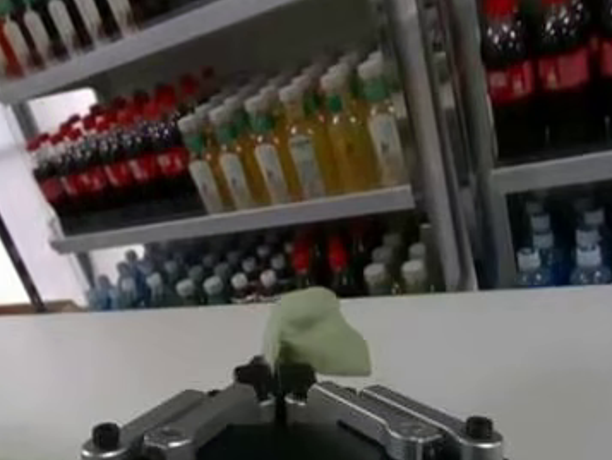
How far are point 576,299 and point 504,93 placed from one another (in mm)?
488

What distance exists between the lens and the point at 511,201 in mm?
1065

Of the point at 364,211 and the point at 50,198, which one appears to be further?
the point at 50,198

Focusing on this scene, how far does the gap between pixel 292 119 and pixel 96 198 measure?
1.648ft

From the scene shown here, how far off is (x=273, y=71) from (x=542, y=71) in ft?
1.983

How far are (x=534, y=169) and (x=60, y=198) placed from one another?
3.170 feet

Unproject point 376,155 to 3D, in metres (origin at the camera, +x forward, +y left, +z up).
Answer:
(0.945, -0.112, 0.121)

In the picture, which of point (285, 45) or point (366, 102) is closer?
point (366, 102)

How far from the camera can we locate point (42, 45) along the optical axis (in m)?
1.136

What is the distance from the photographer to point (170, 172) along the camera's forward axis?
1103 mm

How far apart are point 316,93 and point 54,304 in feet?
6.415

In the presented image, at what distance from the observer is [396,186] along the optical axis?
3.081ft

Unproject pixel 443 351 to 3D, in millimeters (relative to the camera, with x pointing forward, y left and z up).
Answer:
(398, -94, -84)

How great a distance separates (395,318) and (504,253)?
1.821ft

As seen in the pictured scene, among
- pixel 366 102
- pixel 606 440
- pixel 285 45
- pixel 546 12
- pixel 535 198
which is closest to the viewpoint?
pixel 606 440

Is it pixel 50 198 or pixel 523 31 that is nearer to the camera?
pixel 523 31

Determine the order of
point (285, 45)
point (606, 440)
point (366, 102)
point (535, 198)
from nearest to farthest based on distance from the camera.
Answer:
point (606, 440) → point (366, 102) → point (535, 198) → point (285, 45)

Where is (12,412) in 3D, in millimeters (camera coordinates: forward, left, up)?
(485, 264, -164)

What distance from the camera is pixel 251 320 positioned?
0.515 m

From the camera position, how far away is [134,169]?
112.6 cm

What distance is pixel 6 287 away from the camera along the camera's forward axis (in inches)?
103.21

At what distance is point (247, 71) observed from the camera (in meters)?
1.287

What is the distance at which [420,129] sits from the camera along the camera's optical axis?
82.0 cm
